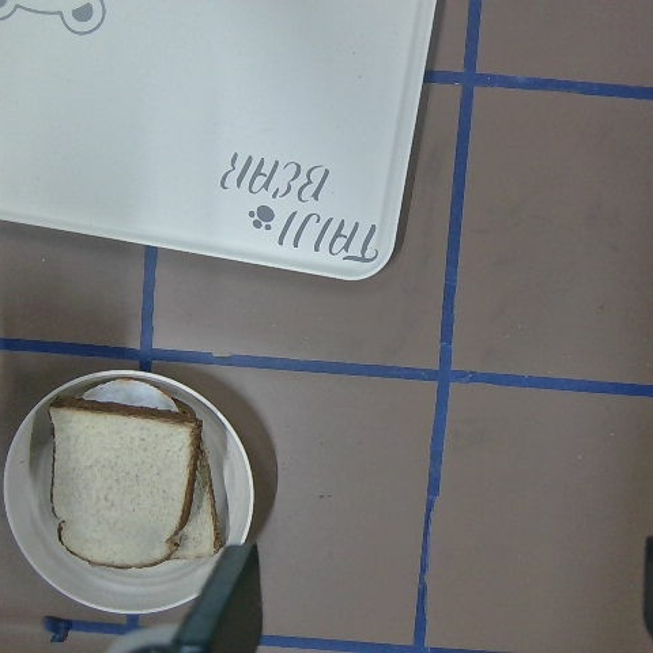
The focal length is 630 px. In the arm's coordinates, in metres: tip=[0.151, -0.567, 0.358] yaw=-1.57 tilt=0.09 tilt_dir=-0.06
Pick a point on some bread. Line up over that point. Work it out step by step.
Bread: at (124, 459)
Where the gripper would land: (415, 388)
Offset right in the image ≈ -0.223 m
Offset up in the image ≈ -0.043 m
Image right, in the arm's axes = (cos(yaw), sin(yaw)) = (cos(-1.57), sin(-1.57)) = (0.001, -1.000)
Image up, in the arm's axes = (-sin(yaw), cos(yaw)) = (1.000, 0.001)
Move = offset right · image right + offset up · image up = -0.223 · (0.001, -1.000) + (-0.043) · (1.000, 0.001) = (-0.043, 0.223) m
New position = tip + move = (0.151, -0.567) + (-0.043, 0.223) = (0.108, -0.344) m
Distance to move = √((-0.043)² + 0.223²) = 0.227 m
Lined up before moving (within 0.02 m)? 0.227 ≥ 0.02, so no
